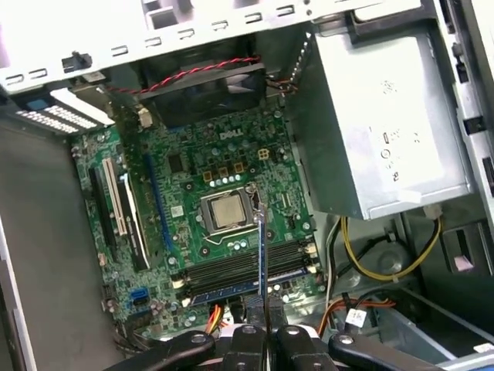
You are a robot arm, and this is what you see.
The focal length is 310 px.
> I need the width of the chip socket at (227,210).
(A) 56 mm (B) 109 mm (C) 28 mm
A
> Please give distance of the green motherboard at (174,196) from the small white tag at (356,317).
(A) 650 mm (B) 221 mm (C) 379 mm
B
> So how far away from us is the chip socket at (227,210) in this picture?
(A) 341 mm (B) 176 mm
A
